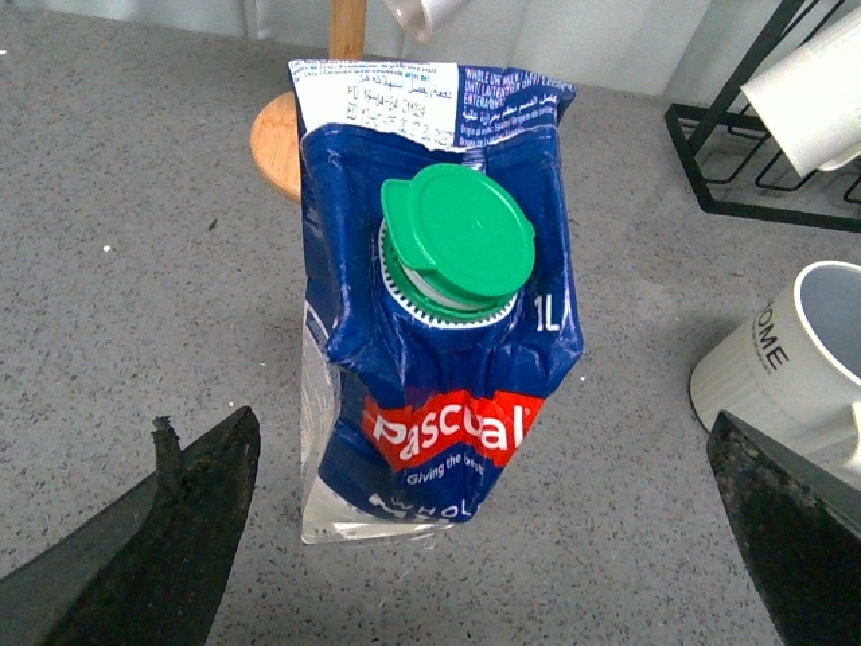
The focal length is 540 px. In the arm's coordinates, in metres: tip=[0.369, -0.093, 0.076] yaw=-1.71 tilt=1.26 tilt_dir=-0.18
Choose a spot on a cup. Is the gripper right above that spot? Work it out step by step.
Cup: at (805, 97)
Going straight down, the gripper lands at: (448, 509)
Gap right in the image ≈ 0.244 m
Gap up in the image ≈ 0.300 m
Image right, in the arm's axes = (cos(yaw), sin(yaw)) = (cos(-1.71), sin(-1.71)) = (-0.139, -0.990)
Image up, in the arm's axes = (-sin(yaw), cos(yaw)) = (0.990, -0.139)
Move = gap right × image right + gap up × image up = 0.244 × (-0.139, -0.990) + 0.300 × (0.990, -0.139) = (0.263, -0.283) m
Target = tip + move = (0.369, -0.093) + (0.263, -0.283) = (0.632, -0.376) m
Length of the move = √(0.263² + (-0.283)²) = 0.386 m
Lined up (within 0.02 m)? 0.386 ≥ 0.02, so no
